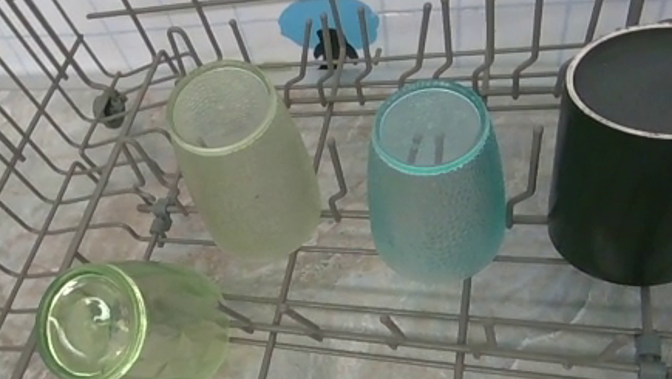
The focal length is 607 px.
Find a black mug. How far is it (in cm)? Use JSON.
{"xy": [654, 152], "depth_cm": 24.6}
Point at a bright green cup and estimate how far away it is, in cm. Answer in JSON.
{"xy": [130, 325], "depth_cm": 30.4}
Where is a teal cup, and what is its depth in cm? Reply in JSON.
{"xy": [436, 184], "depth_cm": 27.9}
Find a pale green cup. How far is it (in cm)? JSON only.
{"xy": [244, 163], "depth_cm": 30.6}
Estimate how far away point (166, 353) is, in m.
0.318
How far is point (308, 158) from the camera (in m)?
0.350
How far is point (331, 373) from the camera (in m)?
0.378
